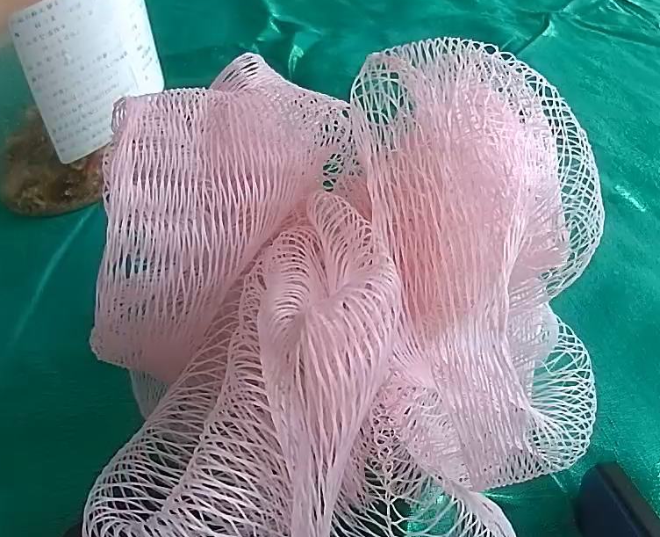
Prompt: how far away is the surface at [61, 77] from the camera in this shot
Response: Depth: 15.5 centimeters.

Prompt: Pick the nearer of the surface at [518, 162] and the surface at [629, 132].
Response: It looks like the surface at [518, 162] is nearer.

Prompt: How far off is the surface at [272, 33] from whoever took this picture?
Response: About 27.3 centimeters.

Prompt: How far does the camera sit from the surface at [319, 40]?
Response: About 26.2 centimeters from the camera.

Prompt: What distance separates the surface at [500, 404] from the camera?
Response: Roughly 8.4 centimeters from the viewpoint.

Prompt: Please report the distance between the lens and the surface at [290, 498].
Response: The depth is 6.9 centimeters.

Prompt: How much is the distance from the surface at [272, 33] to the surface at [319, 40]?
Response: Straight line: 3.0 centimeters.

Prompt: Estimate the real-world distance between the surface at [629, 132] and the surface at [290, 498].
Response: Just about 20.5 centimeters.

